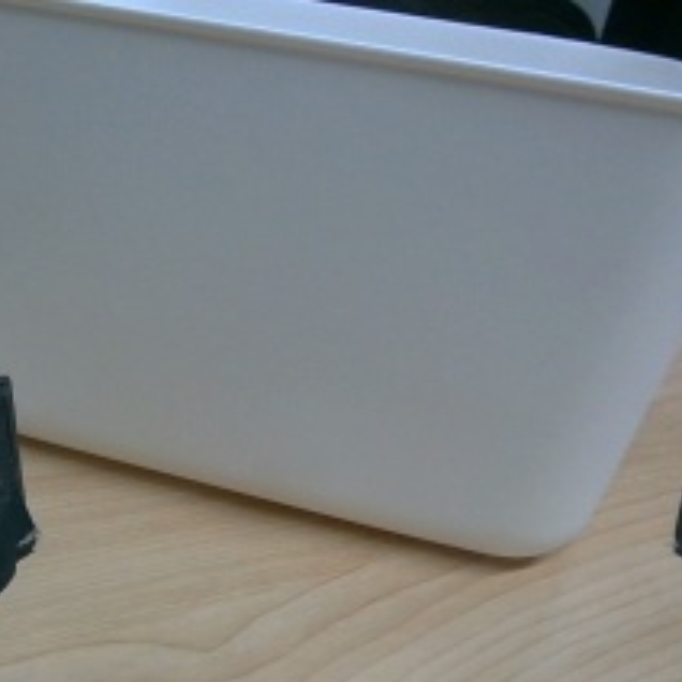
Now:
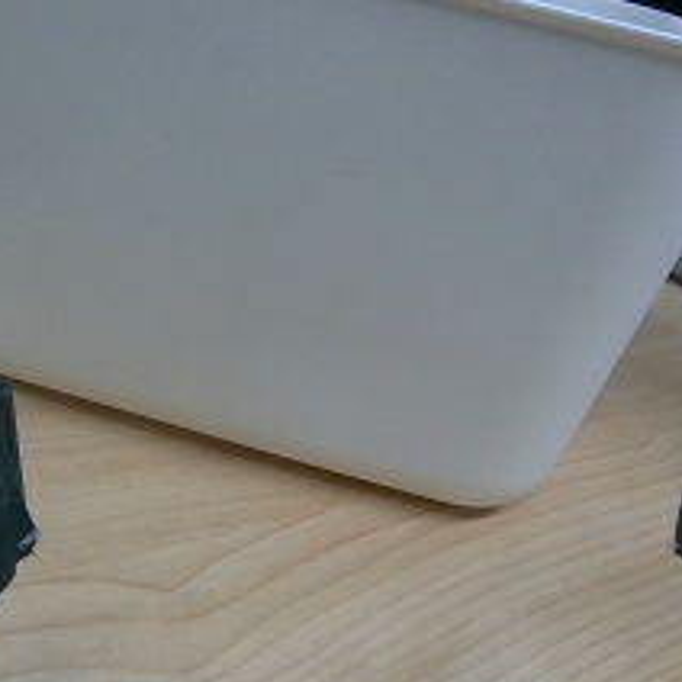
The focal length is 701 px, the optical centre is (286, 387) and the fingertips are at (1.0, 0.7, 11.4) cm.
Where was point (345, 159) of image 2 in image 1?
[360, 222]
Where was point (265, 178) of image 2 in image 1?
[284, 242]
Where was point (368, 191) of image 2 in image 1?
[384, 251]
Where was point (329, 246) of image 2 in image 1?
[351, 305]
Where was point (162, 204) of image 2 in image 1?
[189, 271]
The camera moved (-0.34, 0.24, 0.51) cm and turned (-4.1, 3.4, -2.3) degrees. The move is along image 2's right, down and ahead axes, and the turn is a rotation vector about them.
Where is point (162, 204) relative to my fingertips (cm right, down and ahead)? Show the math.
Match in image 1: (189, 271)
Lens distortion: small, but there's too little parallax to triangulate reliably
Estimated depth ≈ 19.2 cm
Right of the camera = (x - centre x) * depth / focal length = (162 - 286) * 19.2 / 701 = -3.4 cm
Down from the camera = (y - centre y) * depth / focal length = (204 - 387) * 19.2 / 701 = -5.0 cm
Offset = (right, down, depth) - fingertips = (-3.4, -5.0, 19.2) - (1.0, 0.7, 11.4) = (-4.4, -5.7, 7.8) cm
Would the fingertips close on that exact spot? no
